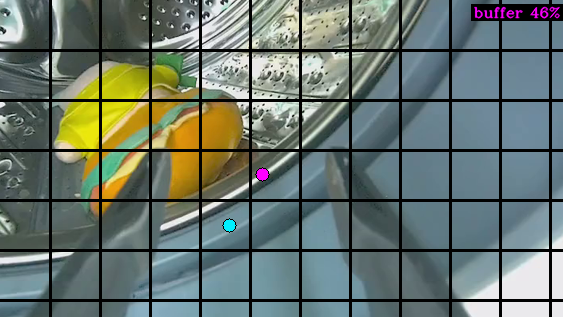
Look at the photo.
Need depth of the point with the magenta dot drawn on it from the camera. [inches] 7.2in
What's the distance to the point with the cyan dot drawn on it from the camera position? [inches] 7.3in
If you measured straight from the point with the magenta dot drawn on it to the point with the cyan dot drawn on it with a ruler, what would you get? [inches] 1.1in
